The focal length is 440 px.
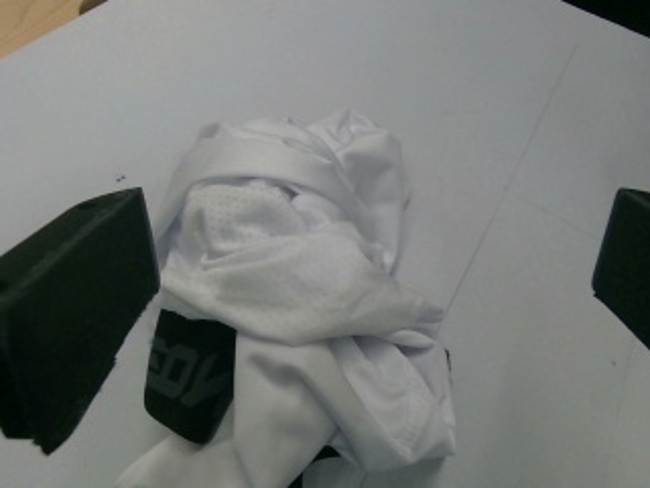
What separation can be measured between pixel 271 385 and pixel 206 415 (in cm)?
2.3

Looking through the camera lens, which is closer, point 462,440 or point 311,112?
point 462,440

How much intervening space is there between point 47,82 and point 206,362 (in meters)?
0.23

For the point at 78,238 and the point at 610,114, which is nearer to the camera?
the point at 78,238

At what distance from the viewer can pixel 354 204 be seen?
176 millimetres

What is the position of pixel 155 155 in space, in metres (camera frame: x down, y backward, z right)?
(-0.050, -0.252, -0.095)

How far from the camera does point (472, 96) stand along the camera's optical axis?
306 mm

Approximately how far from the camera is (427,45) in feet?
1.08

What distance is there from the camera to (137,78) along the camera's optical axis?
28.1cm

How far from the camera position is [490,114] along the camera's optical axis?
0.980 feet

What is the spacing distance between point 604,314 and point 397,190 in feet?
0.43

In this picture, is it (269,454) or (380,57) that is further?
(380,57)

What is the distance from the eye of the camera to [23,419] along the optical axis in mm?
58

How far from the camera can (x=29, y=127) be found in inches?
9.95

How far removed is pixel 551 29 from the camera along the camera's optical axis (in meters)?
0.36

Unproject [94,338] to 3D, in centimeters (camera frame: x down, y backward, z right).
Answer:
(1.5, -7.1, -3.6)

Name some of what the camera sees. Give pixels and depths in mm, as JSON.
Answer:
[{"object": "garment", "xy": [309, 306], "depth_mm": 125}]

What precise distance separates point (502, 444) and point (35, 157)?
274 millimetres
